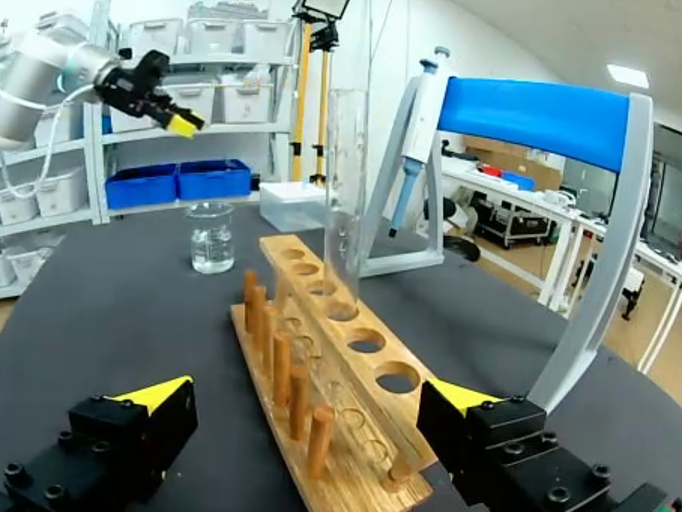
The camera is separated from the rack at x=326, y=388 by twenty-one centimetres.
From where the picture was taken, the tube at x=347, y=183 is about fifteen centimetres away.
Relative to the camera, the surface at x=522, y=213 is deeper than the surface at x=325, y=388 by two hundred seventy centimetres.
Measured from the camera, the farther of the surface at x=144, y=259 and the surface at x=526, y=210 is the surface at x=526, y=210.
Looking through the camera, the surface at x=385, y=307 is about thirty-six centimetres away.
The camera sees the surface at x=208, y=144 at a depth of two hundred five centimetres.
The segment joining the tube at x=347, y=183 and the rack at x=326, y=388 has a length of fifteen centimetres.
